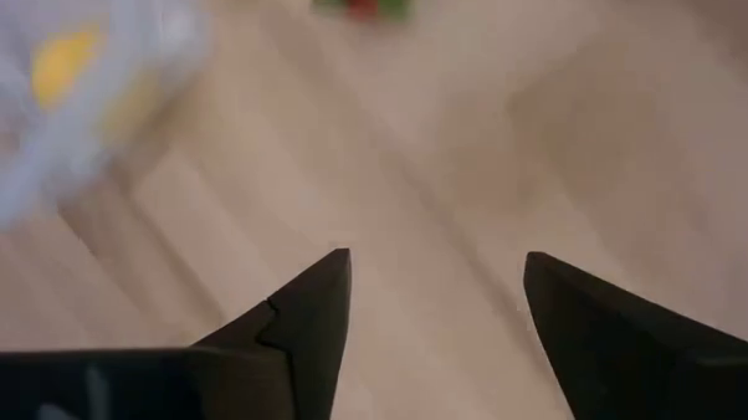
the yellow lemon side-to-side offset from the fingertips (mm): 151 left
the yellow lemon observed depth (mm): 171
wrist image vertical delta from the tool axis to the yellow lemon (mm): 55 up
